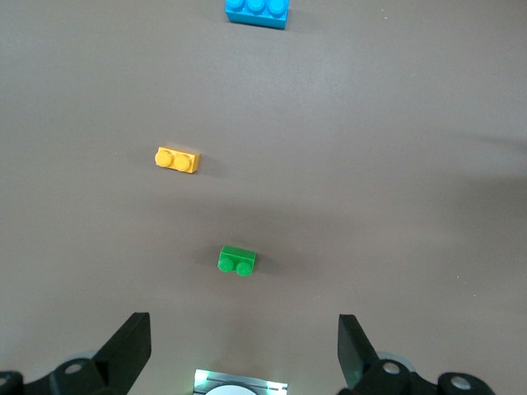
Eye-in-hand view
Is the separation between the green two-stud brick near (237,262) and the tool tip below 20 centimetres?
No.

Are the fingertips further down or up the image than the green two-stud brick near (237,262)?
Down.

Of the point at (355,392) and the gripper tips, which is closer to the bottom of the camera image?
The point at (355,392).

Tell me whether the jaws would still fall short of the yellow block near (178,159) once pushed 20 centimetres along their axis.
Yes.

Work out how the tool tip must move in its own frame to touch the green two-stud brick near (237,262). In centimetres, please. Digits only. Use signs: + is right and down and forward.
(-4.1, 8.1, 39.5)

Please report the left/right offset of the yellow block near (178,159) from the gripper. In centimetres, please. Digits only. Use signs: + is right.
-13.5

